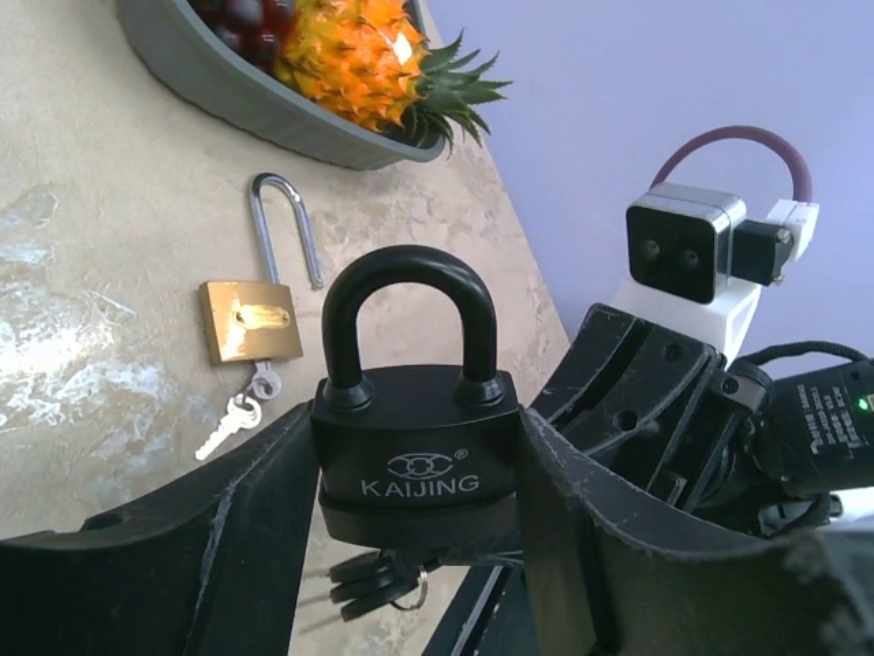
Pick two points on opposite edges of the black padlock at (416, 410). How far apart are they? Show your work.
True size ≈ 7.6 cm
Edges: (416, 246), (416, 548)
Size in the image = 548 − 246 = 302 px
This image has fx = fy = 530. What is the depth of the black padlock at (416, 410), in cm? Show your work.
Distance = focal length × true size / size in the image = 530 × 7.6 / 302 = 13.3 cm
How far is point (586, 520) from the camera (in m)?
0.077
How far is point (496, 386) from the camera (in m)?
0.136
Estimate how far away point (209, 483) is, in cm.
9.0
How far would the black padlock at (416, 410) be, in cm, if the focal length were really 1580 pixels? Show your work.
Distance = focal length × true size / size in the image = 1580 × 7.6 / 302 = 39.8 cm
